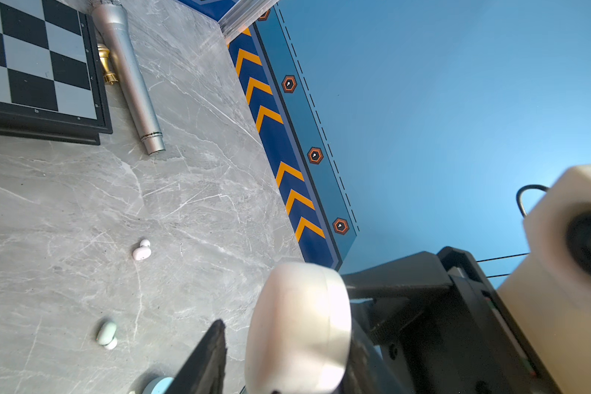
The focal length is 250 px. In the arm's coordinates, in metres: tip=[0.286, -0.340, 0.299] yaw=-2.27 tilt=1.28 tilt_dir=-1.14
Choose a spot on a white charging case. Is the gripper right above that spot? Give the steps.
White charging case: pixel (298, 334)
Spot straight below the gripper: (25, 353)
Gap right in the image ≈ -0.012 m, ignoring height (the point only appears right of the landing spot because of the viewpoint)
Gap up in the image ≈ -0.002 m
Image right, in the arm's axes = (cos(yaw), sin(yaw)) = (cos(-2.27), sin(-2.27)) = (-0.644, -0.765)
Image up, in the arm's axes = (-sin(yaw), cos(yaw)) = (0.765, -0.644)
Move = gap right × image right + gap up × image up = -0.012 × (-0.644, -0.765) + (-0.002) × (0.765, -0.644) = (0.006, 0.010) m
New position = tip + move = (0.286, -0.340) + (0.006, 0.010) = (0.292, -0.330) m
Length of the move = √(0.006² + 0.010²) = 0.012 m
Lined up (within 0.02 m)? 0.012 < 0.02, so yes
